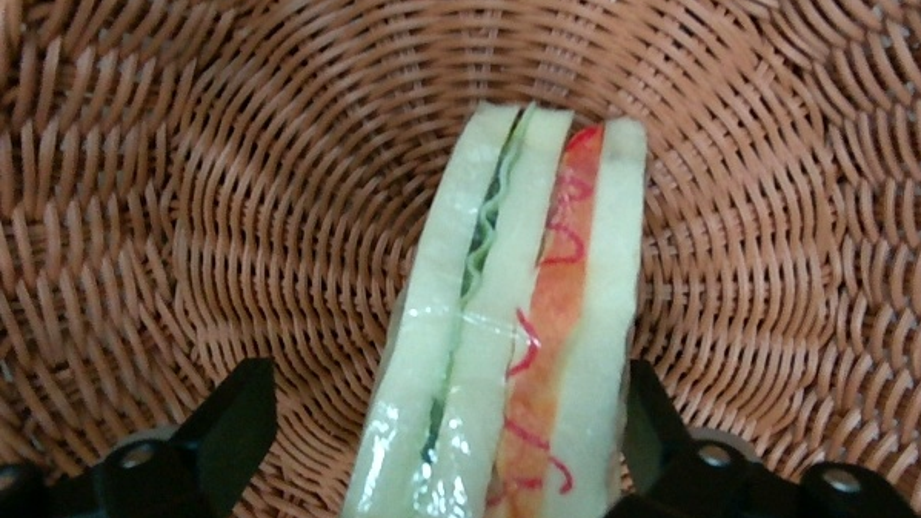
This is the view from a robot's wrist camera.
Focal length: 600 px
Operator: I need the distance between the fingertips and the sandwich at pixel column 523, row 340.
[a] 0.045 m
[b] 0.080 m
[c] 0.252 m
[d] 0.142 m
Robot: [a]
